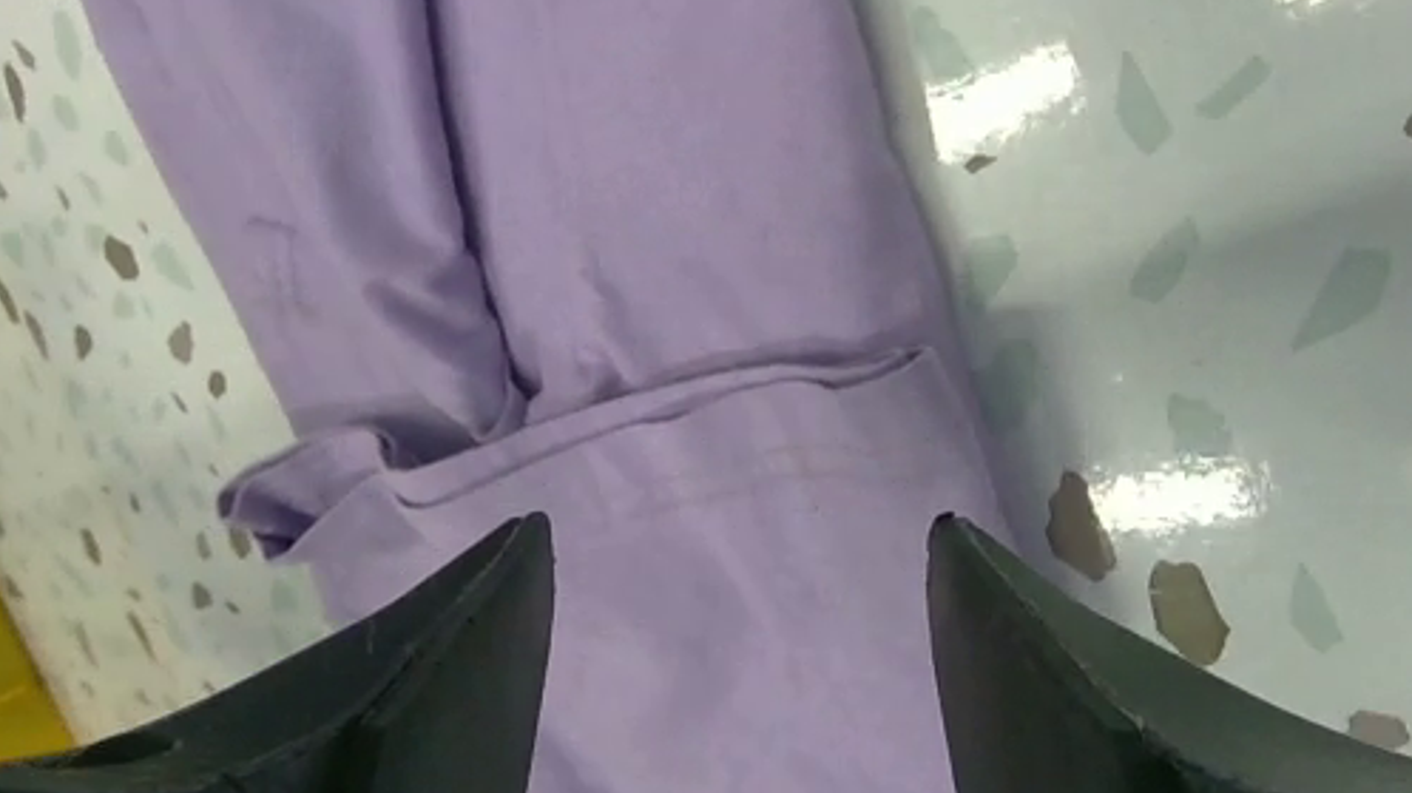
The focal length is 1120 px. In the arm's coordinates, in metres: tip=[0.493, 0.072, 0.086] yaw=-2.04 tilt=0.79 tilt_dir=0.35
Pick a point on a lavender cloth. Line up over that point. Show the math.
Lavender cloth: at (470, 7)
Going straight down, the gripper lands at: (977, 394)
Offset right in the image ≈ -0.123 m
Offset up in the image ≈ 0.066 m
Image right, in the arm's axes = (cos(yaw), sin(yaw)) = (cos(-2.04), sin(-2.04)) = (-0.452, -0.892)
Image up, in the arm's axes = (-sin(yaw), cos(yaw)) = (0.892, -0.452)
Move = offset right × image right + offset up × image up = -0.123 × (-0.452, -0.892) + 0.066 × (0.892, -0.452) = (0.114, 0.080) m
Goal = tip + move = (0.493, 0.072) + (0.114, 0.080) = (0.607, 0.152) m
Distance to move = √(0.114² + 0.080²) = 0.139 m
Lined up to begin with (within 0.02 m)? 0.139 ≥ 0.02, so no
